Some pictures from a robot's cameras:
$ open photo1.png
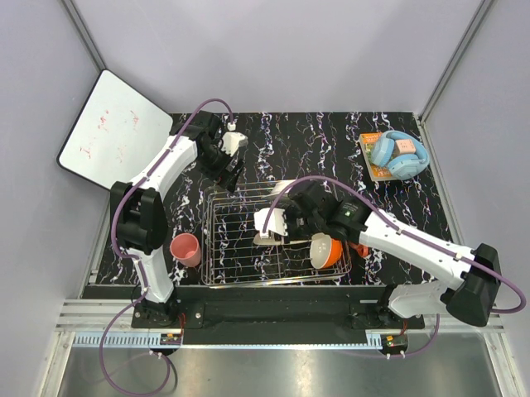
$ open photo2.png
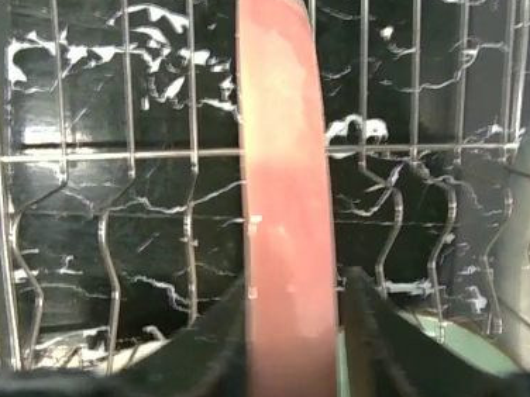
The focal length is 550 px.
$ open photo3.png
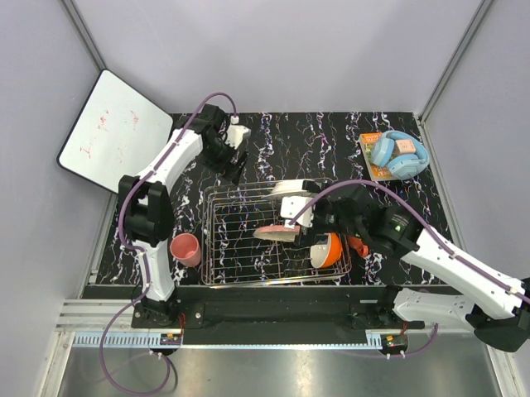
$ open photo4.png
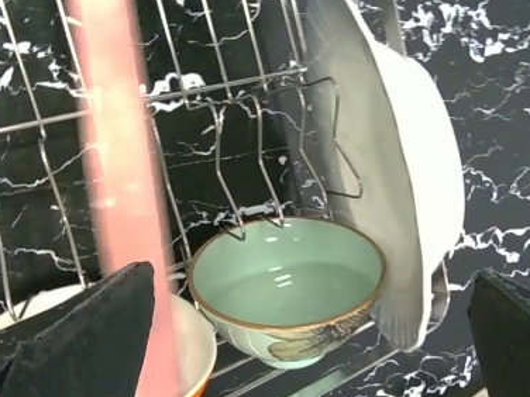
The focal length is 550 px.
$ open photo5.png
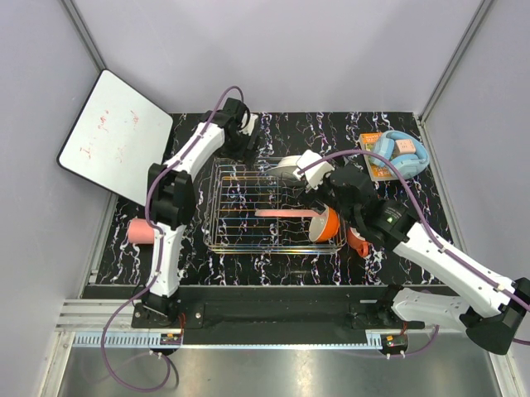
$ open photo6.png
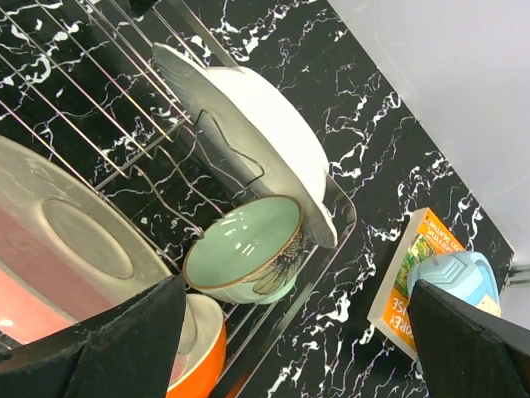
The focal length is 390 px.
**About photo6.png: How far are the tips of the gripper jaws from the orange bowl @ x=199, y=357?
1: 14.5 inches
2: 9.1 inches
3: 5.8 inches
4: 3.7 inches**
3

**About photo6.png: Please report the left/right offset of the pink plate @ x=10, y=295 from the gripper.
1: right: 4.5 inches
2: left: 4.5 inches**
2

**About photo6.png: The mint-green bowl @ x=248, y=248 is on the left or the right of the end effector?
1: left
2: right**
1

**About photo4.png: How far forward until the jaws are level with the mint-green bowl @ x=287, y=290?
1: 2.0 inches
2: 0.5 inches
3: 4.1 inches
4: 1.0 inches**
3

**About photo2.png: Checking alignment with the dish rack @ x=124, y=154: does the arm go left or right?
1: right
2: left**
2

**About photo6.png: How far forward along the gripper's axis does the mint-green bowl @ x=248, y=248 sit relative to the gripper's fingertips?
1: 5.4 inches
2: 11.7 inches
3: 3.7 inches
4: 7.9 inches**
1

